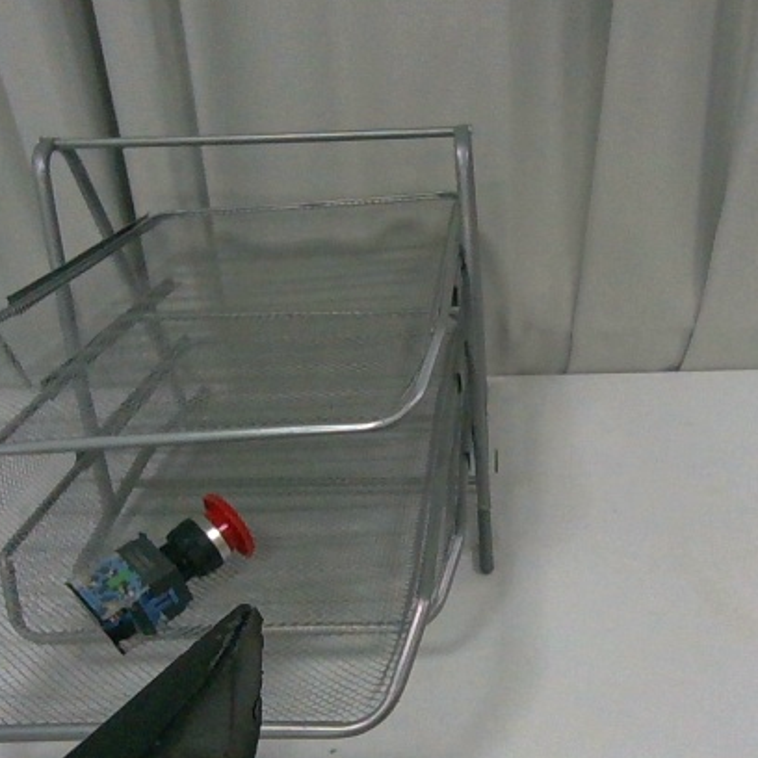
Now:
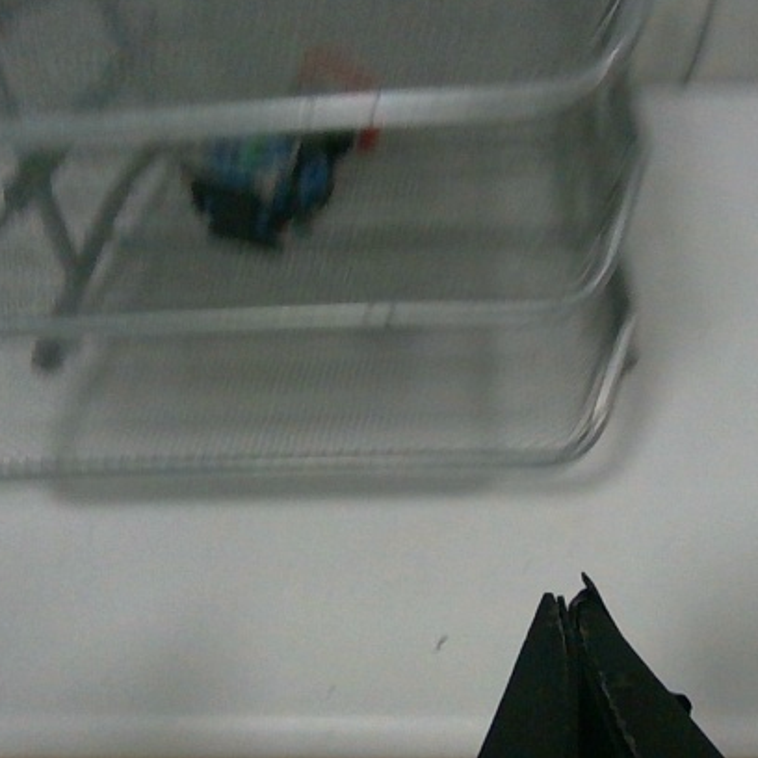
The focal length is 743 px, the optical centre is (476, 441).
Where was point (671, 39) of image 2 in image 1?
[548, 344]
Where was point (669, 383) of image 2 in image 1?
[515, 582]
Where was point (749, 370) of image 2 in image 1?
[572, 574]
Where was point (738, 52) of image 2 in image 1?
[597, 353]
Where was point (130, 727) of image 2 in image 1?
out of view
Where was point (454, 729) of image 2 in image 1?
out of view
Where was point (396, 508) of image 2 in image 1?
[313, 664]
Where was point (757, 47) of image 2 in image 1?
[609, 349]
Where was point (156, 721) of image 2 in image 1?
out of view
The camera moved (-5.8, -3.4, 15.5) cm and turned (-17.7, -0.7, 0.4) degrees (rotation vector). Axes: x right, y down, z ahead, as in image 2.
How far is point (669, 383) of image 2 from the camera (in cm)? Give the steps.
In image 1: (515, 582)
Lens distortion: small
Without the rotation = (515, 582) rotated by (17.7, 0.7, -0.4) degrees = (524, 350)
Shift in x = 524 - 669 = -145 px
Pixels from centre = 524 - 476 = 48 px
Depth = (focal length * move right - pixels from centre * move ahead) / shift = (743 * (-5.8) - 48 * 15.5) / (-145) = (-4309.4 - 744) / (-145) = -5053.4 / (-145) = 34.9 cm
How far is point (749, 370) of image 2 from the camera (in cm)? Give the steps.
In image 1: (572, 574)
Lens distortion: small
Without the rotation = (572, 574) rotated by (17.7, 0.7, -0.4) degrees = (581, 342)
Shift in x = 581 - 749 = -168 px
Pixels from centre = 581 - 476 = 105 px
Depth = (focal length * move right - pixels from centre * move ahead) / shift = (743 * (-5.8) - 105 * 15.5) / (-168) = (-4309.4 - 1627.5) / (-168) = -5936.9 / (-168) = 35.3 cm
